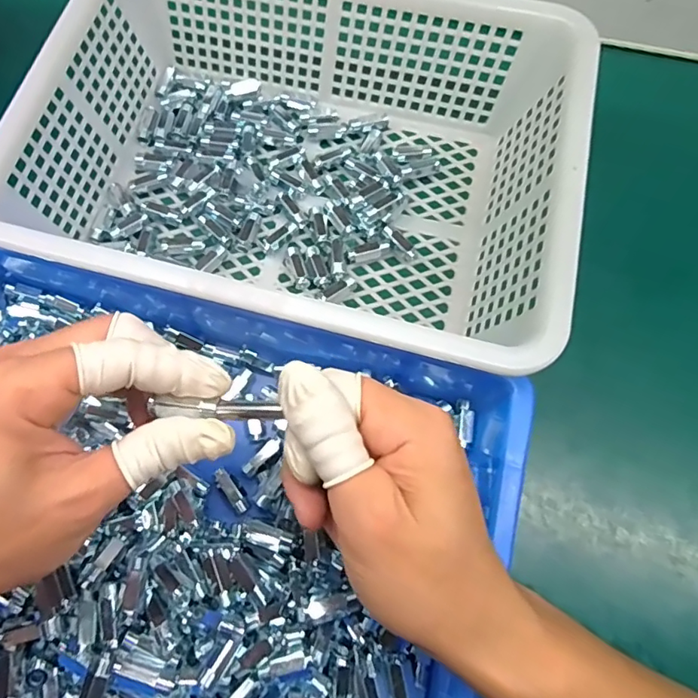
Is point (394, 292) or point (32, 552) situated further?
point (394, 292)

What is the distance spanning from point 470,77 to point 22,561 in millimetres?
369

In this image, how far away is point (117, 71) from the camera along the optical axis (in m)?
0.33

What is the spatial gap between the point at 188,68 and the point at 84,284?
0.633 ft

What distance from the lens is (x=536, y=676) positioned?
19.3 cm

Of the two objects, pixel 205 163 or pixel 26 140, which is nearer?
pixel 26 140

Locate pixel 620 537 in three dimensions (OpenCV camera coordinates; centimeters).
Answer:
(14.6, 10.2, 32.0)

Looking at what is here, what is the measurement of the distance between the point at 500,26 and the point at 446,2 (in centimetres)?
3.7

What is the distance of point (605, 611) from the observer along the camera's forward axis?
12.16 inches

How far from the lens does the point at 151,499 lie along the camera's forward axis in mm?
278

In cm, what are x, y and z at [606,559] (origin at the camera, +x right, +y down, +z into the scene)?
(13.6, 11.2, 31.5)

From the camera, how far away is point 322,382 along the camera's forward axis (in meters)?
0.19

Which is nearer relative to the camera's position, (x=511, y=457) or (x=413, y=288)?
(x=511, y=457)

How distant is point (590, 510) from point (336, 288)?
0.19 m

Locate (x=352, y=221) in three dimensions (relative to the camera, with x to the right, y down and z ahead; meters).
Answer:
(0.001, -0.088, 0.353)

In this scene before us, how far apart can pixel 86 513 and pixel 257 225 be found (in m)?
0.23

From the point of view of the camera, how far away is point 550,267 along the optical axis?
27.4cm

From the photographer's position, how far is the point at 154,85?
0.37 m

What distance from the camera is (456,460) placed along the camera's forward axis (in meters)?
0.20

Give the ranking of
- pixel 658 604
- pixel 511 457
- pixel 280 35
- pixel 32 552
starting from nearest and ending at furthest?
pixel 32 552, pixel 511 457, pixel 658 604, pixel 280 35

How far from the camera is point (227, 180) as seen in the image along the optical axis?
1.153 ft

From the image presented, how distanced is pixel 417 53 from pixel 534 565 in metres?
0.32

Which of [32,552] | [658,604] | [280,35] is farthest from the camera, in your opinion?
[280,35]
